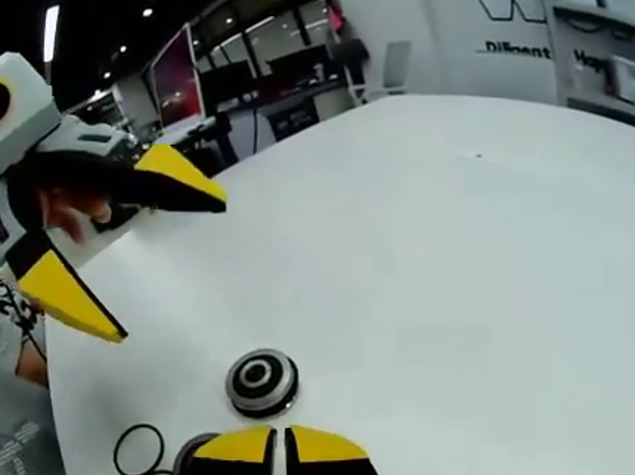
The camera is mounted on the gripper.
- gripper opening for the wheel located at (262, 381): 44 mm
